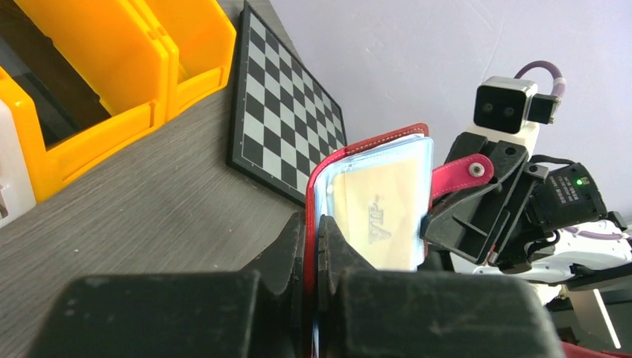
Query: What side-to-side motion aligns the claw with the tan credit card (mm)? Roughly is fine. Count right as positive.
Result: 36
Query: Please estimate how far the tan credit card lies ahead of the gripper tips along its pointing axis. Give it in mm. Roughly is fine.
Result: 27
